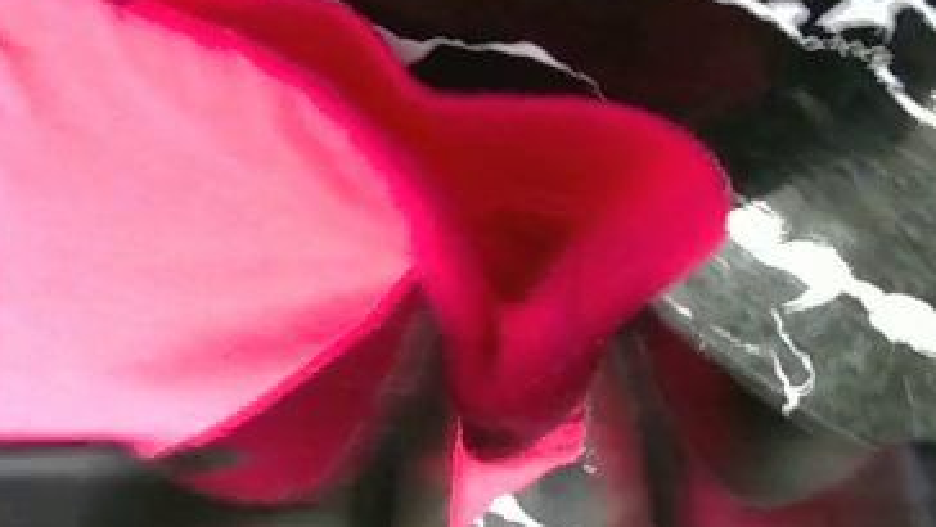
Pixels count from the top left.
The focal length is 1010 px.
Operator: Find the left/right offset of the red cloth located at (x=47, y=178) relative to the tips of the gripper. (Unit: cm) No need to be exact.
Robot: 8 left
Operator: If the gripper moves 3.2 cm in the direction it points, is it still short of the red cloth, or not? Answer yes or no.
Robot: No.
